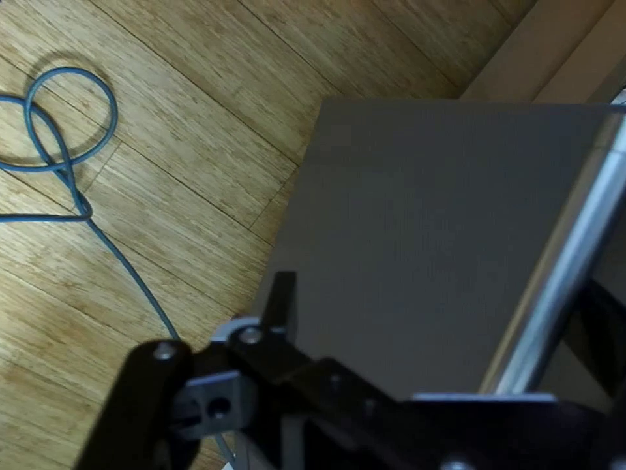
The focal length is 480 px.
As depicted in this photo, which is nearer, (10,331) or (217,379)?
(217,379)

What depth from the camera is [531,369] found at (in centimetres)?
13.9

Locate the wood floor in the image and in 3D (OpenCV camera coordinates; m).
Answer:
(175, 196), at (-0.224, -0.063, 0.791)

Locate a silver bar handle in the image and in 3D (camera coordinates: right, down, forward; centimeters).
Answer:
[578,242], at (7.6, 0.2, 13.4)

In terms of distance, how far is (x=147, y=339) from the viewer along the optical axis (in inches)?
33.63

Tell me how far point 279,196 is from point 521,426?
74.8cm

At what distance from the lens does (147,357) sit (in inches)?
4.17

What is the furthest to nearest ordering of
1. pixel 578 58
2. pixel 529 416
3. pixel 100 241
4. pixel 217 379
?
pixel 100 241, pixel 578 58, pixel 217 379, pixel 529 416

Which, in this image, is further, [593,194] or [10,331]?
[10,331]

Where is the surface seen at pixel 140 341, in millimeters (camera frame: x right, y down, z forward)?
(-301, 186, 853)

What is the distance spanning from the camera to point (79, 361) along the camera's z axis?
844 millimetres

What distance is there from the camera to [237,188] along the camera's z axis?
805 mm

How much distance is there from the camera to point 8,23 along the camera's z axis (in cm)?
68.4

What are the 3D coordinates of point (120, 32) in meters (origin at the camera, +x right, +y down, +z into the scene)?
(-0.279, -0.295, 0.711)

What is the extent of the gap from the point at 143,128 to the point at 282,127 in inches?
8.50

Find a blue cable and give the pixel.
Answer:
[70,163]

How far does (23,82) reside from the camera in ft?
2.323

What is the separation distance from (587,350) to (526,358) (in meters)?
0.017

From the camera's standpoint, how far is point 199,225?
2.663ft

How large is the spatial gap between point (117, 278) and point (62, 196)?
0.154m
